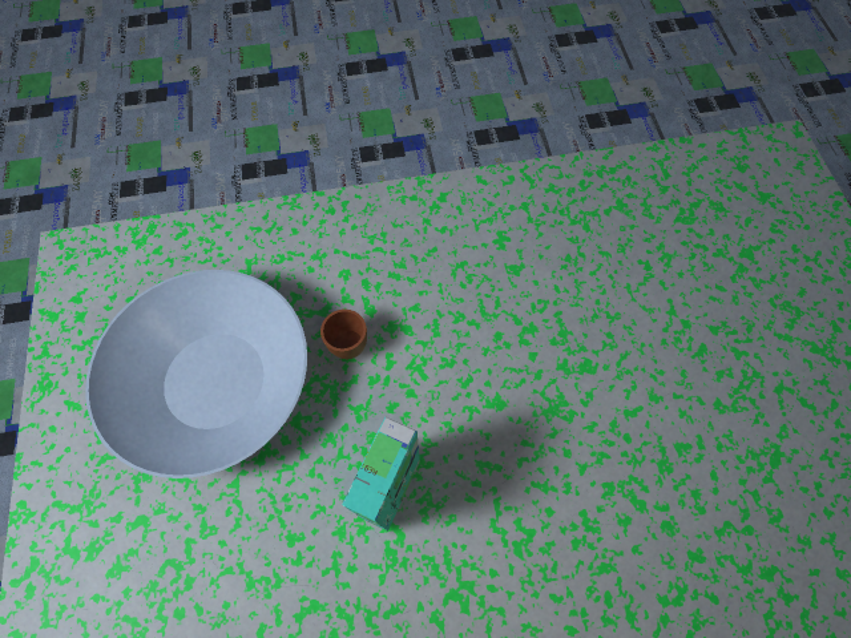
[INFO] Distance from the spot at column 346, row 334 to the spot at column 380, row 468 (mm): 236
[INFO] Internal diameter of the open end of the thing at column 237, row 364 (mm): 222
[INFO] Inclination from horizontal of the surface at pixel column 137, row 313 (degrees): 46
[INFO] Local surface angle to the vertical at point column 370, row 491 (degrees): 90
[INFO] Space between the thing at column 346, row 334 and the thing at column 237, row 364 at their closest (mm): 20
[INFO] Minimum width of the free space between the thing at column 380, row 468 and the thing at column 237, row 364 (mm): 104
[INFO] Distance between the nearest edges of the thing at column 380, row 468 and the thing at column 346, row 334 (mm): 109
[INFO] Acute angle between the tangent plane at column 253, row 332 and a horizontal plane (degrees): 38
